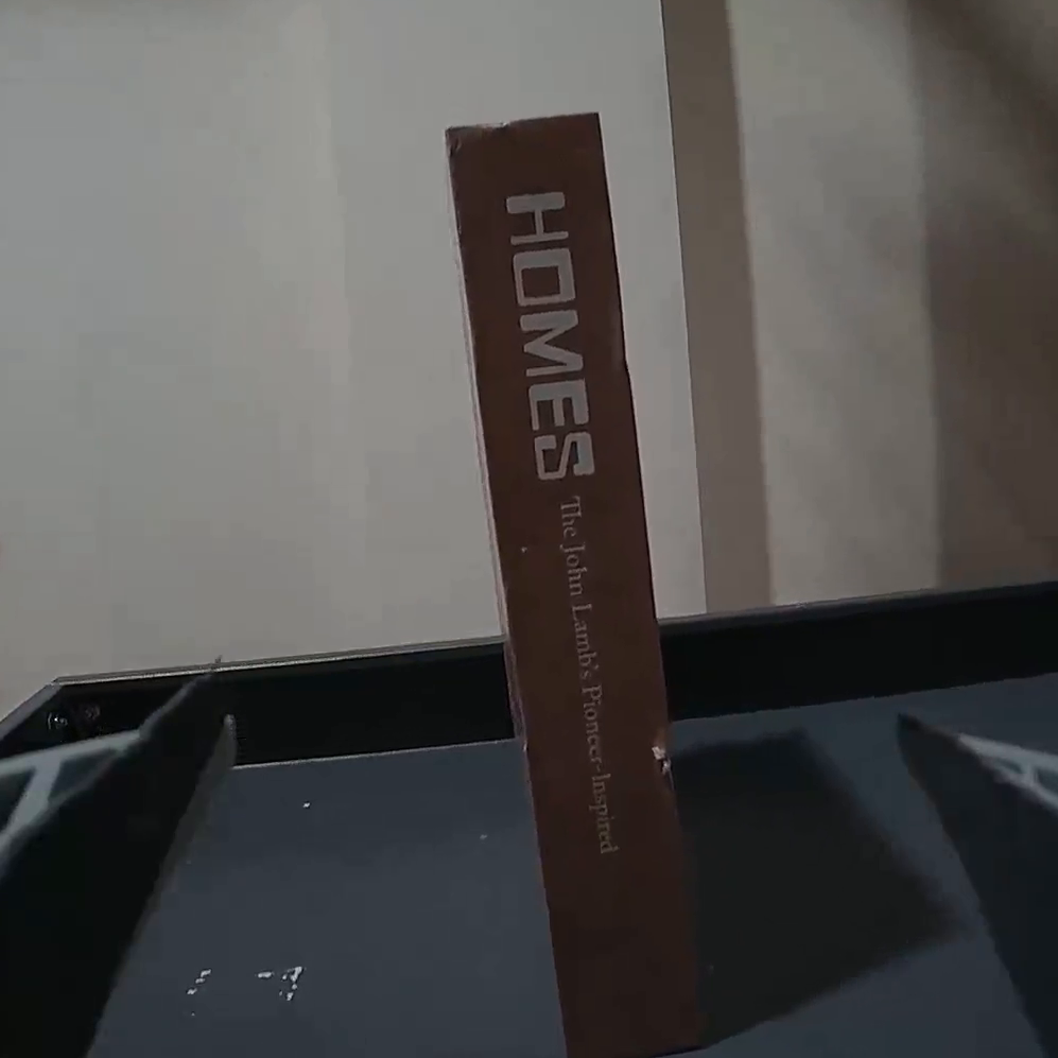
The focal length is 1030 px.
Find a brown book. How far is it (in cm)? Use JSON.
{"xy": [534, 221], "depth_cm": 26.6}
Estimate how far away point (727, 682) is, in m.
0.542
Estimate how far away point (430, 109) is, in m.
1.469
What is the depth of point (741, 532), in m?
1.771
